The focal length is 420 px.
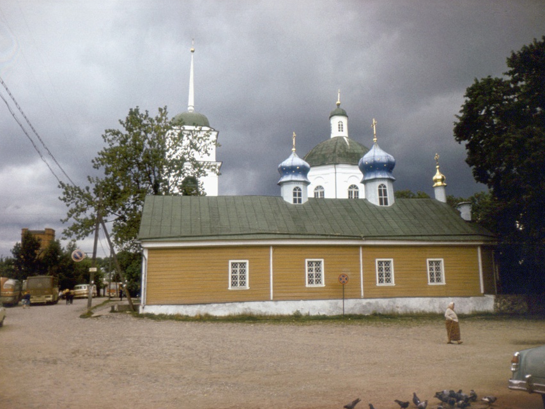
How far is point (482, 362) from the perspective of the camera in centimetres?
948

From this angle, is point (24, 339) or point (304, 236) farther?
point (304, 236)

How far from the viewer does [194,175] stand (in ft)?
110

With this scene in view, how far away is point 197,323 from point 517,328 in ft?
40.3

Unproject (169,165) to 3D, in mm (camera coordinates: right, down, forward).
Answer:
(-7704, -2946, 32003)

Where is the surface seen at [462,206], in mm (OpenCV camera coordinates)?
(11472, 98, 25124)

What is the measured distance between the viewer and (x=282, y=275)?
2040cm

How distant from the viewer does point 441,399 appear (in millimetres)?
6340

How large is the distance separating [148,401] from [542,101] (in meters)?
14.7

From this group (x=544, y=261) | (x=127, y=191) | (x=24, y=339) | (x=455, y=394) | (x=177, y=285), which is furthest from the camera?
(x=127, y=191)

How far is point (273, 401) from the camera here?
656 cm

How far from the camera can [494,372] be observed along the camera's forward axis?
8399 millimetres

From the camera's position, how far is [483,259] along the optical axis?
2237 centimetres

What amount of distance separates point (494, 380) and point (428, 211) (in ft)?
57.8

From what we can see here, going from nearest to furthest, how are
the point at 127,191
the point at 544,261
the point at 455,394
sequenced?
the point at 455,394 < the point at 544,261 < the point at 127,191

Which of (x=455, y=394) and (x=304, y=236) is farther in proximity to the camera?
(x=304, y=236)

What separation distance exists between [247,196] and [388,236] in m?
8.11

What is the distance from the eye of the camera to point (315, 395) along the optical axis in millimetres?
6951

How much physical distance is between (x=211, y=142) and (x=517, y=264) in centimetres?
2390

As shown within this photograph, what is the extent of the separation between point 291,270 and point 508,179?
10288mm

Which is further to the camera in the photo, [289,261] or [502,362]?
[289,261]

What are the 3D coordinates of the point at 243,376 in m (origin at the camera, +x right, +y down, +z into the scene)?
(-0.56, 3.34, 8.29)

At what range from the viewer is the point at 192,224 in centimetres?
2106
